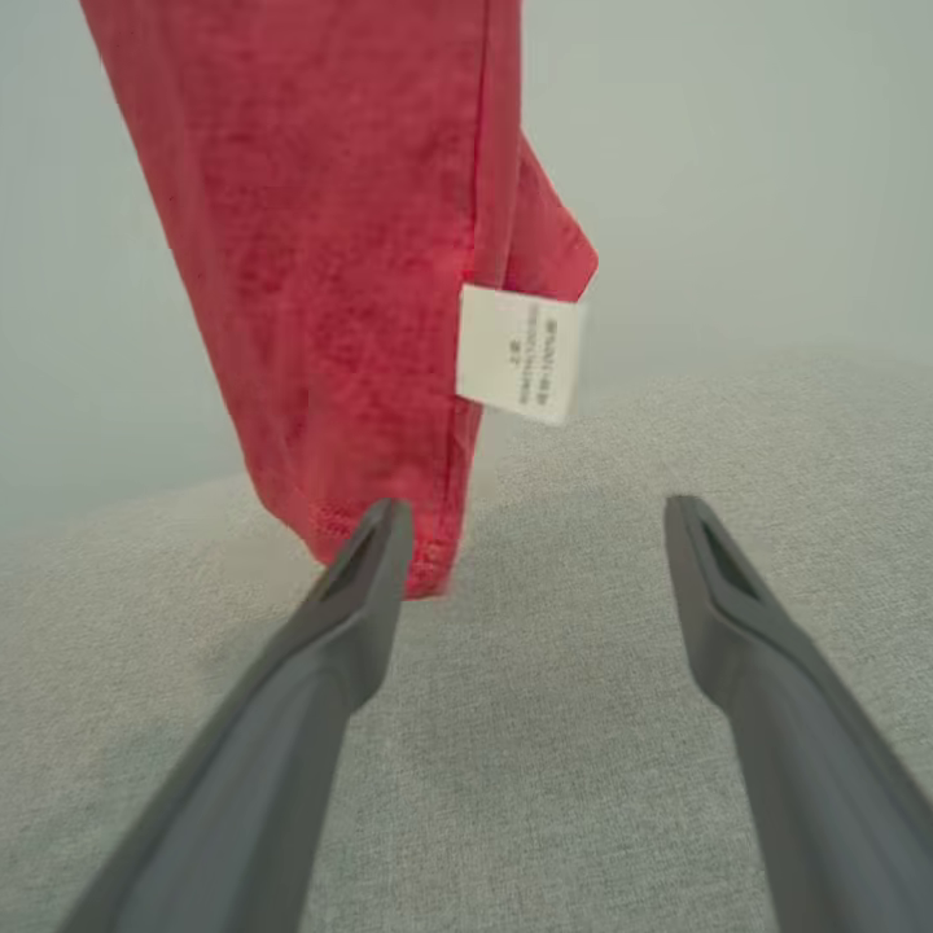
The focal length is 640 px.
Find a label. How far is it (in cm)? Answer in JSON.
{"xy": [520, 353], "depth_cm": 14.2}
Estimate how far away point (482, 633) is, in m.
0.30
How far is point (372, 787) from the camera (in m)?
0.24
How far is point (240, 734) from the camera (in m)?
0.07
